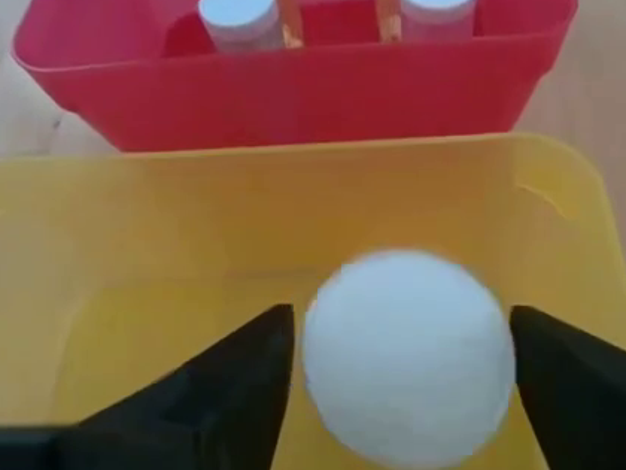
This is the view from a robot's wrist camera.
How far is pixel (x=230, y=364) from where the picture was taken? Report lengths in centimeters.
7.5 centimeters.
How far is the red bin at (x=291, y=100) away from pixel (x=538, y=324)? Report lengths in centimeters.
11.3 centimeters.
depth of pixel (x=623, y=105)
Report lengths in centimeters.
20.3 centimeters.
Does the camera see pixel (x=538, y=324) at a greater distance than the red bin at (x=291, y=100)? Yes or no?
No.
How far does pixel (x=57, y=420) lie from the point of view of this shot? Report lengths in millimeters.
173 millimeters.
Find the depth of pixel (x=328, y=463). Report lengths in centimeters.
15.1 centimeters.
